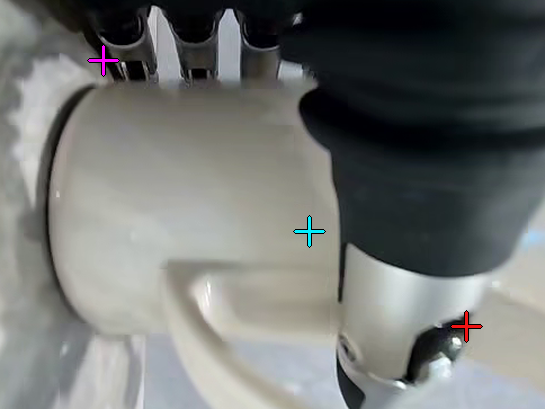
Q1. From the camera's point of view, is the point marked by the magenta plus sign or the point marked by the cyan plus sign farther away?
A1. The point marked by the magenta plus sign.

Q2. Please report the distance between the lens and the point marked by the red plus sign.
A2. About 79 millimetres.

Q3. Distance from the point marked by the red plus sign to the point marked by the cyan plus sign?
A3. About 39 millimetres.

